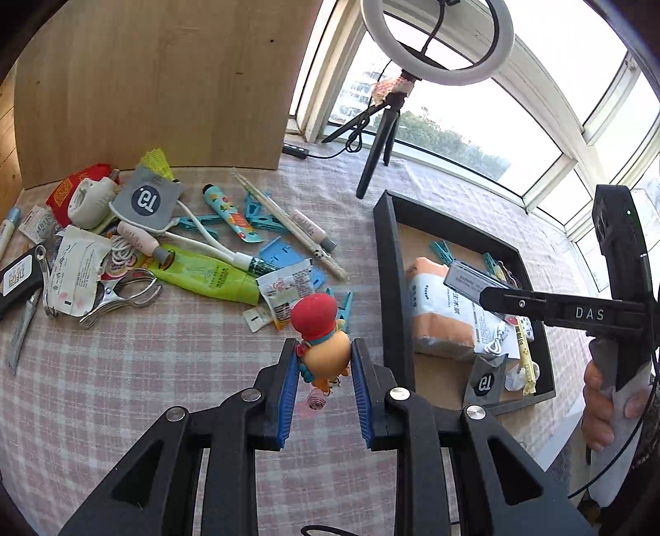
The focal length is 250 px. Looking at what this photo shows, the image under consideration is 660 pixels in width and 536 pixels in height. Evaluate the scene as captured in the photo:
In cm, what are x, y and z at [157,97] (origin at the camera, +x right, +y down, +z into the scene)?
(-23.2, -25.0, 22.0)

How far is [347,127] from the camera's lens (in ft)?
1.322

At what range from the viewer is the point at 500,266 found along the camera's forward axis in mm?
430

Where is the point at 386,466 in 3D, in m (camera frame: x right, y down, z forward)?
(0.062, 0.195, 0.205)

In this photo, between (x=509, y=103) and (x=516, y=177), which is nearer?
(x=509, y=103)

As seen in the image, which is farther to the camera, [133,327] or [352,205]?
[352,205]

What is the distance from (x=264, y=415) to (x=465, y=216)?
0.574 meters

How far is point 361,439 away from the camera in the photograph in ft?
0.707

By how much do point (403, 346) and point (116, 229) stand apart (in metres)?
0.345

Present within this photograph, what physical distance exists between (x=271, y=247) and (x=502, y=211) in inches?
28.18

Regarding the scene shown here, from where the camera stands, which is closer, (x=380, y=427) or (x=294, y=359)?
(x=380, y=427)

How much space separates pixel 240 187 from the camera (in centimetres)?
33.0

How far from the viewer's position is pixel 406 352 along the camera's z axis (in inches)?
9.03

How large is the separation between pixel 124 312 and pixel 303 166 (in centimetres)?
34.4

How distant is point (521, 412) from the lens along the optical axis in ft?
0.939

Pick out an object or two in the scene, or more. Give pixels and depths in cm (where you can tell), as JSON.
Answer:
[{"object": "tray", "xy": [388, 255], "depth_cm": 30.7}, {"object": "metal clip", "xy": [123, 294], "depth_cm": 20.6}, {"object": "grey pouch", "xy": [146, 198], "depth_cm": 22.1}, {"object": "green tube", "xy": [201, 274], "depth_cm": 23.8}, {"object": "ring light tripod", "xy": [382, 132]}, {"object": "wooden board", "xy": [156, 83]}]

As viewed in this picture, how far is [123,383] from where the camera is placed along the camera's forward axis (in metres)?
0.167

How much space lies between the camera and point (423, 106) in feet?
1.487
